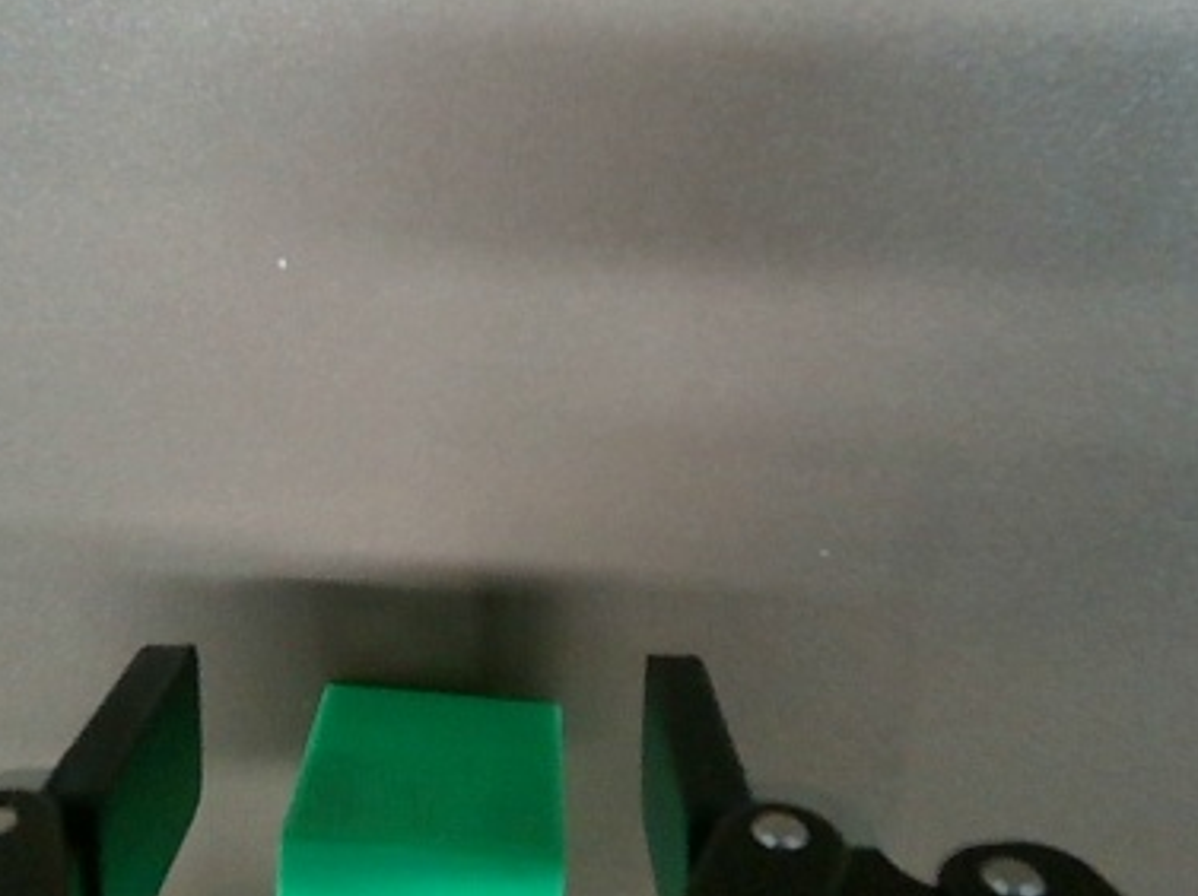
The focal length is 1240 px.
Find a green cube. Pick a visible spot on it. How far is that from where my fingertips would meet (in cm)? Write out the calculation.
Where the fingertips would meet: at (418, 765), depth ≈ 16.4 cm
Green cube: at (417, 862), depth ≈ 14.0 cm
Forward = object depth - fingertip depth = 14.0 - 16.4 = -2.4 cm
Right of the fingertips ≈ 0.1 cm
Down from the fingertips ≈ 0.2 cm
Distance = √(forward² + right² + down²) = √((-2.4)² + 0.1² + 0.2²) = 2.4 cm
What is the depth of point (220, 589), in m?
0.17
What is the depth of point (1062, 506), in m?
0.16
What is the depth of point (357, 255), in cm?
16.0
